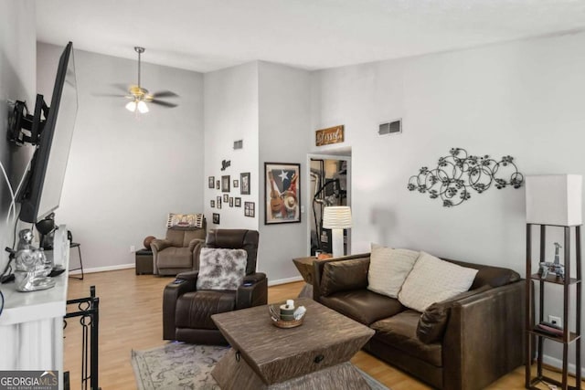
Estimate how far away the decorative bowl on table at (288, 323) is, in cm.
244.6
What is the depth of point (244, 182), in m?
5.527
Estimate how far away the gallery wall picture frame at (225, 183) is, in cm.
611.7
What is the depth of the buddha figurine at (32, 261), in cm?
123.8
